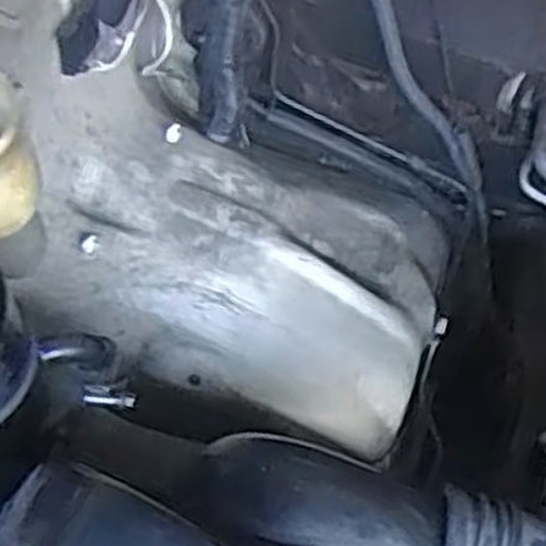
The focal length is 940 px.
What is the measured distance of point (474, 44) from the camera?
2.191 ft

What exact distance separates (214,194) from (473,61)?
0.207m

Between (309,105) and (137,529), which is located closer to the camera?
(137,529)

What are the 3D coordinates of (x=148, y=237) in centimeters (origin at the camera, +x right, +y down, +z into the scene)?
(-7.9, -2.2, 59.5)

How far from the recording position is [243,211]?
64.6 cm

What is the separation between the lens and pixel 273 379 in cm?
58.5

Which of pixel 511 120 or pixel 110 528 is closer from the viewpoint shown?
pixel 110 528

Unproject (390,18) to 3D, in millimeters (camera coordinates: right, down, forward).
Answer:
(77, -167, 639)

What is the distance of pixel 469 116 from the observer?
737 mm

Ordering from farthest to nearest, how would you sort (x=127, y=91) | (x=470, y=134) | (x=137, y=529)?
(x=470, y=134) → (x=127, y=91) → (x=137, y=529)

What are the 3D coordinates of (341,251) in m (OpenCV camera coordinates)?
(0.049, -0.016, 0.690)

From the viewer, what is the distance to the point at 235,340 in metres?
0.586

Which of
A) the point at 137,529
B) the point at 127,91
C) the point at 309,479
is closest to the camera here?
the point at 137,529

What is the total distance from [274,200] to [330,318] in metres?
0.099

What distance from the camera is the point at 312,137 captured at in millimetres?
766

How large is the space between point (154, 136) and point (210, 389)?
20.5cm

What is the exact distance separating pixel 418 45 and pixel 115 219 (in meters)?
0.252

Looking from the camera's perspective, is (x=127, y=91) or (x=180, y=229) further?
(x=127, y=91)

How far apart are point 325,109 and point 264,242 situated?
190 millimetres

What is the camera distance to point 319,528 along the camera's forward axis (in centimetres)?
35.2

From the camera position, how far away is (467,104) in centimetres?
73.1

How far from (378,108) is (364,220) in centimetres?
9.4

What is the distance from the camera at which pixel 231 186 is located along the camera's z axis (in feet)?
2.187
